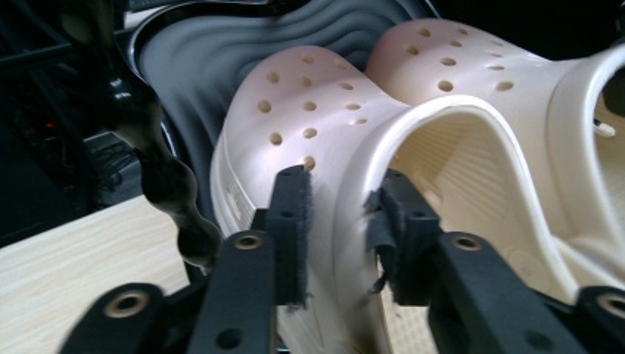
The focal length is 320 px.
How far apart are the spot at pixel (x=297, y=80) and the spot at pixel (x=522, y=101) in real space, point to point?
~11.1 cm.

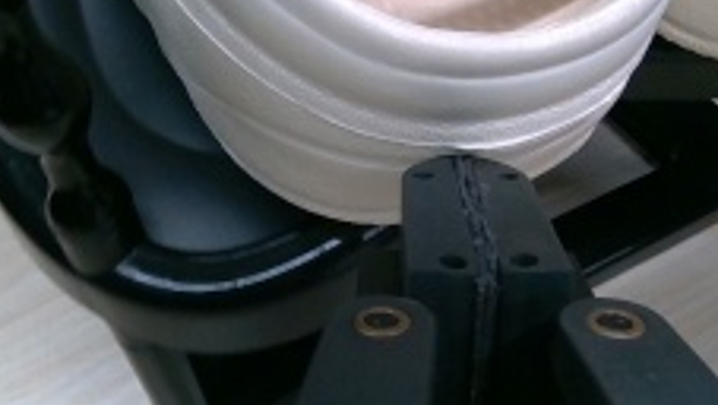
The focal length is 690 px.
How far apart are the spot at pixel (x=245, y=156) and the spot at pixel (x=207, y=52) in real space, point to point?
~4.0 cm.

